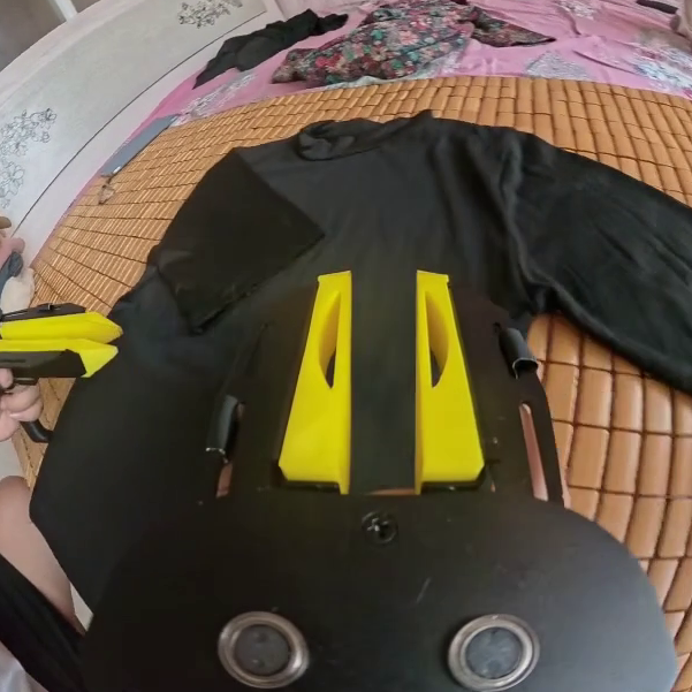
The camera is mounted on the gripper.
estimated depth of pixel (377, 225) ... 27 cm.
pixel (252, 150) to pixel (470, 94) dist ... 31 cm.
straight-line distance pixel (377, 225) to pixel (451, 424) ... 23 cm.
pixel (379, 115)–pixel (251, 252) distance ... 26 cm.
